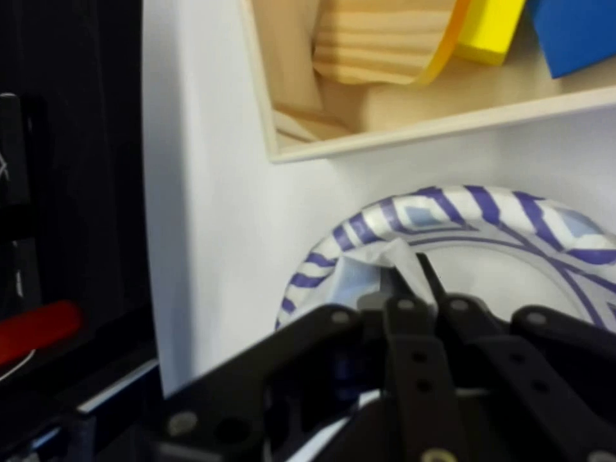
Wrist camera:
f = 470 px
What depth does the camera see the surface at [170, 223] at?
about 0.238 m
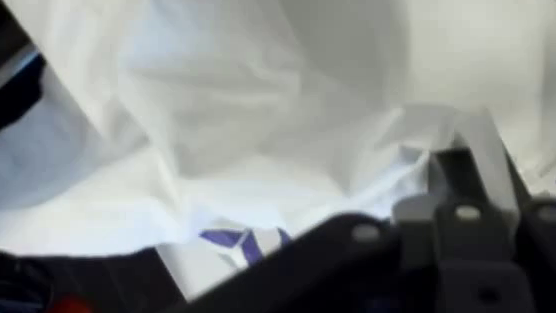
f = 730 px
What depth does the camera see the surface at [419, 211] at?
about 0.142 m
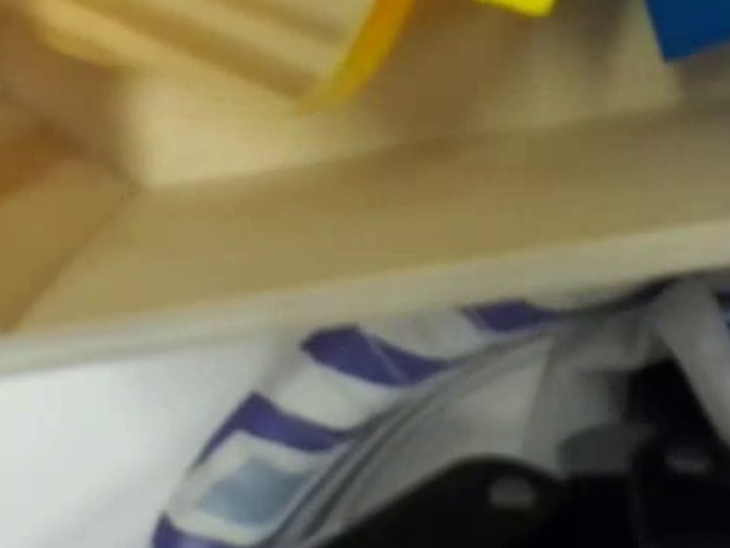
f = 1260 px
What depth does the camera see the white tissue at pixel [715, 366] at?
about 0.148 m
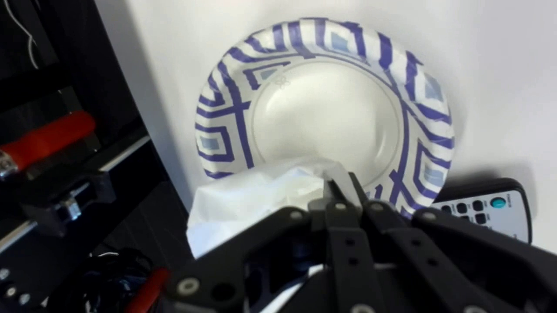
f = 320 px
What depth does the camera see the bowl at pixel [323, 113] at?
about 0.208 m
